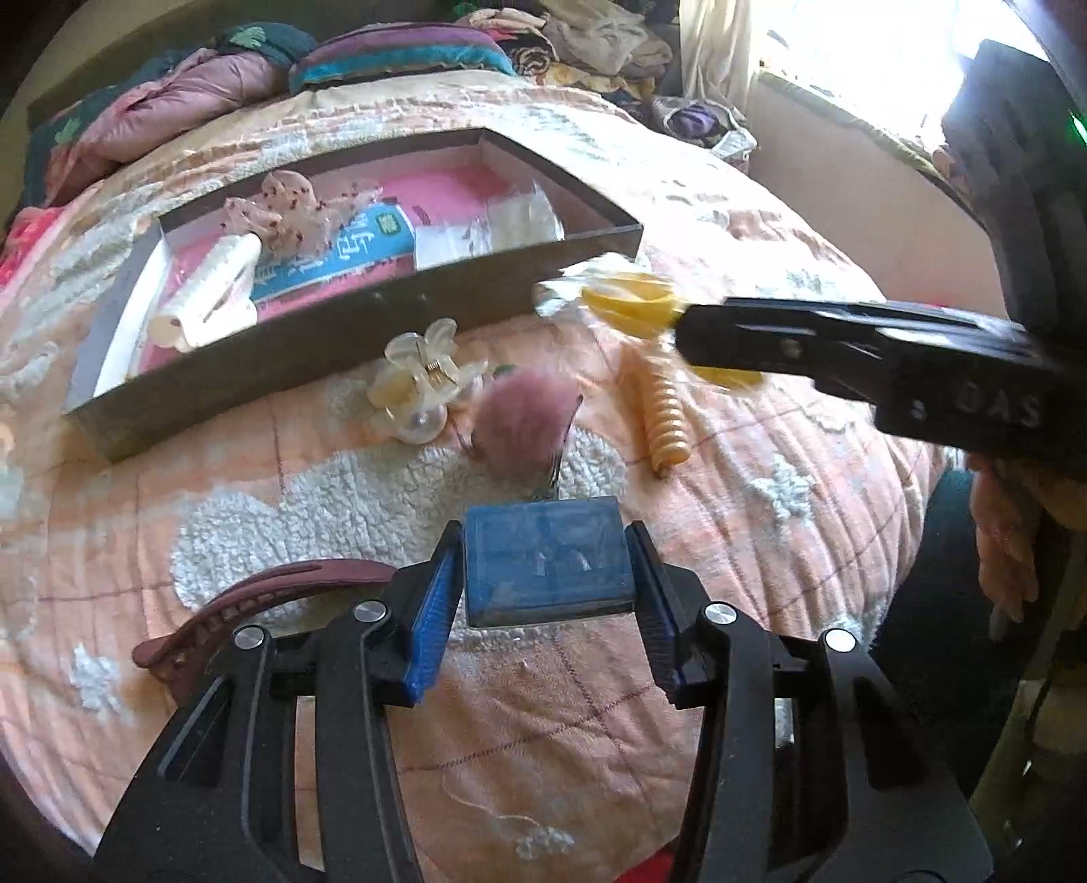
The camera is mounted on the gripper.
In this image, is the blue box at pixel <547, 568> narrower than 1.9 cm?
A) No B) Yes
A
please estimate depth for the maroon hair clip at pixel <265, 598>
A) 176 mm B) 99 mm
B
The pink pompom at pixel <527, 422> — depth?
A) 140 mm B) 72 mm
A
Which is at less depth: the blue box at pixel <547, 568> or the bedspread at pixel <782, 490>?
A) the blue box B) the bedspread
A
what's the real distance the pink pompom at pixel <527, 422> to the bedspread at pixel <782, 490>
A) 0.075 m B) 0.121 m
B
